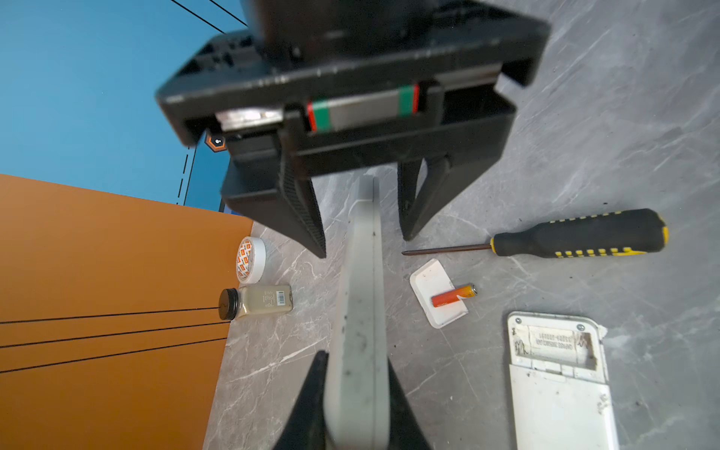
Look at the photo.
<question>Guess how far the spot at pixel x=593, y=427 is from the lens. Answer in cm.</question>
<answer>About 15.9 cm.</answer>
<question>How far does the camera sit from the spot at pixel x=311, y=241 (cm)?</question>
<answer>About 12.0 cm.</answer>
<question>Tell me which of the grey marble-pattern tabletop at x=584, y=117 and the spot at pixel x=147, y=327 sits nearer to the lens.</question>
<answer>The grey marble-pattern tabletop at x=584, y=117.</answer>
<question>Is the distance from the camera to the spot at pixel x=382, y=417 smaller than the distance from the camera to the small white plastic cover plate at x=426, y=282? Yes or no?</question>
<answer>Yes.</answer>
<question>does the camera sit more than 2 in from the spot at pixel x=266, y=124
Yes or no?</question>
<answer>Yes.</answer>
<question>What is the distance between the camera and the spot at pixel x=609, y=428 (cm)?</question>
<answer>About 15.4 cm.</answer>
